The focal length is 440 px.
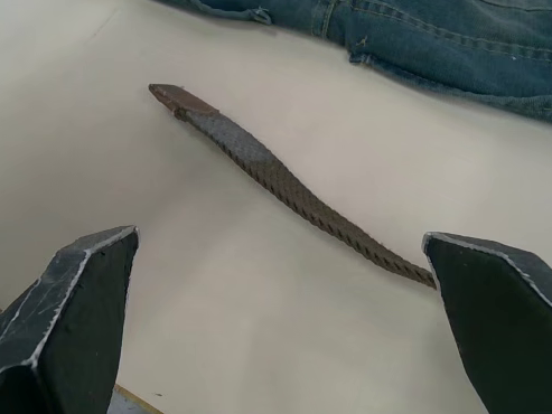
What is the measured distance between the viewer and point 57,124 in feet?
0.776

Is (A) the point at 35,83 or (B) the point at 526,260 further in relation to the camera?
(A) the point at 35,83

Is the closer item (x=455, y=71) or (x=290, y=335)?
(x=290, y=335)

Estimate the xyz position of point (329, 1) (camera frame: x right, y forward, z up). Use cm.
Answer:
(3.3, 26.7, 12.6)

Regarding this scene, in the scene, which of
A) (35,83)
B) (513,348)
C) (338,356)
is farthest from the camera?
(35,83)

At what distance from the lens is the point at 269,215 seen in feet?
0.707

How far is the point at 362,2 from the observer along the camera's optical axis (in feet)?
0.871

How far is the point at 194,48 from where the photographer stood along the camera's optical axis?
0.267 meters

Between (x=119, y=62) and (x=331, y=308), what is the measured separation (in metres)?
0.191

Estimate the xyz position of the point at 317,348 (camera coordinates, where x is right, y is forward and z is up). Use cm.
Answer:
(1.7, 18.7, -6.0)

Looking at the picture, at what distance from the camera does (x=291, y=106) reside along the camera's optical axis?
9.71 inches

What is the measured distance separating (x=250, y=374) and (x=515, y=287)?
0.430 ft

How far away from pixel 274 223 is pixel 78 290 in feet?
0.491

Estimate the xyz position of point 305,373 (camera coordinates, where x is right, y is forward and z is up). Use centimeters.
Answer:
(1.2, 18.2, -6.8)

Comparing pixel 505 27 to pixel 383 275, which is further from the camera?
pixel 505 27

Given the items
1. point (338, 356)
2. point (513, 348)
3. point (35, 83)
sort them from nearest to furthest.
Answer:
point (513, 348) → point (338, 356) → point (35, 83)

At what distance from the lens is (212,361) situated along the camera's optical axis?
0.182 meters

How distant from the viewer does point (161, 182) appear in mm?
222

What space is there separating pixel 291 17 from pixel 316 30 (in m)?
0.018

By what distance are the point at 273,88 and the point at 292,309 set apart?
12.8cm

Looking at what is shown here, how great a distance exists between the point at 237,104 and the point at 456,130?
0.400ft

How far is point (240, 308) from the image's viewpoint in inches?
7.62

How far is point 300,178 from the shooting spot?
22.5 cm
